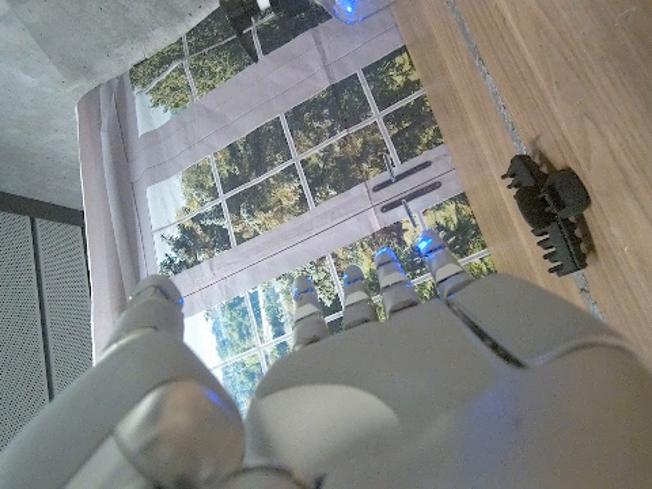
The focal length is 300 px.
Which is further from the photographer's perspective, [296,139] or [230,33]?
[230,33]

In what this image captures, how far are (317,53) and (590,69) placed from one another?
63.9 cm

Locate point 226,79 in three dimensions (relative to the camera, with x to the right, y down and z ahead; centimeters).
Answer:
(-24.7, -38.0, 79.0)

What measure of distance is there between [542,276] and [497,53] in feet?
0.78

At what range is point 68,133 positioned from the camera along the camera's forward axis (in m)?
1.13

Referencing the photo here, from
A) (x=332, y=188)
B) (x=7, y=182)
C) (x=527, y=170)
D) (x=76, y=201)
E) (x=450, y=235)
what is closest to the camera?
(x=527, y=170)

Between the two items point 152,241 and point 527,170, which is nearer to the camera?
point 527,170

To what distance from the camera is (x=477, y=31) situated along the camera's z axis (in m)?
0.32

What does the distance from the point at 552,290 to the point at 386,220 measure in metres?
0.31

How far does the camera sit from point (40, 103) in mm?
1003

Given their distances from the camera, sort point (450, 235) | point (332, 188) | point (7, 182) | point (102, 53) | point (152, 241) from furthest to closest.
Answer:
point (7, 182), point (102, 53), point (152, 241), point (332, 188), point (450, 235)

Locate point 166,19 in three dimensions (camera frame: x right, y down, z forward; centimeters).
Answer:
(-41.8, -54.5, 84.7)

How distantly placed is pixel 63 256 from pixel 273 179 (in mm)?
1209

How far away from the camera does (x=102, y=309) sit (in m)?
0.73

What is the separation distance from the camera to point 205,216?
0.73 m

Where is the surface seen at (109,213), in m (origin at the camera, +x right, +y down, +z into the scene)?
(-0.533, -0.068, 0.794)

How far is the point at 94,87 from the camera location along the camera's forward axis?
97.6cm

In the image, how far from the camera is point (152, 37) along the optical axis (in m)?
0.88

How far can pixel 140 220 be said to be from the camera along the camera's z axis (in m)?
0.79

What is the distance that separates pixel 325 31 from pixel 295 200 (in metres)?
0.38

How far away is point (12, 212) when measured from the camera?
1.28m

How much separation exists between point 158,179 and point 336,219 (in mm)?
482
